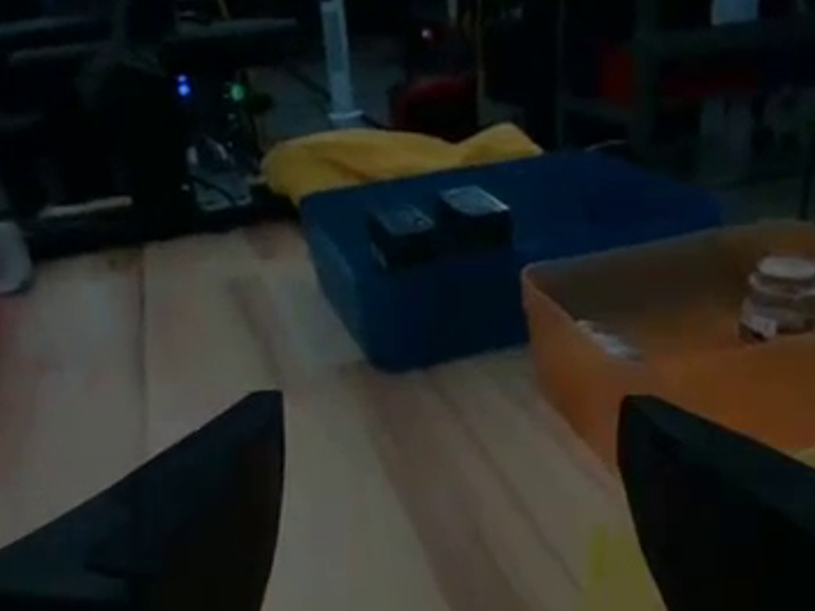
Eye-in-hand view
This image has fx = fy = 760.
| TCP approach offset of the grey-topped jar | 27.8 cm. |
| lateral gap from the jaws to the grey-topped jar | Right: 19.9 cm. |
